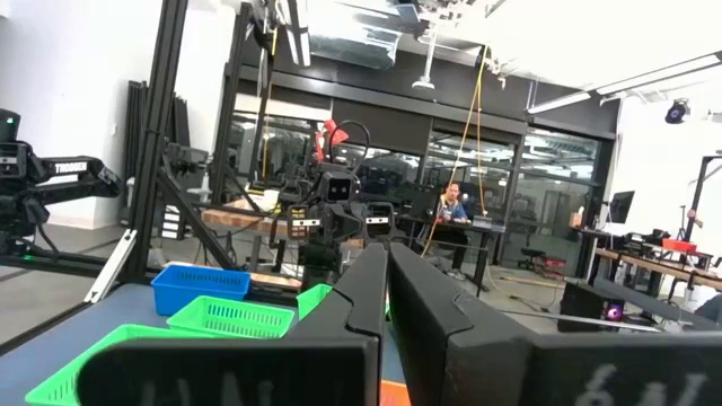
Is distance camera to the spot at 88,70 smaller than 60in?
no
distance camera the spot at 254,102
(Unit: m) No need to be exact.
That's 3.55m.
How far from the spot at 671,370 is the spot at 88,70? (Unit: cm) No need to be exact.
They're about 408cm apart.
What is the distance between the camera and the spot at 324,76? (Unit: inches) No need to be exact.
Roughly 177in.
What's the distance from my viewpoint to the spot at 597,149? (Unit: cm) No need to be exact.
It's 485cm away.
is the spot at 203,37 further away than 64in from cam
yes
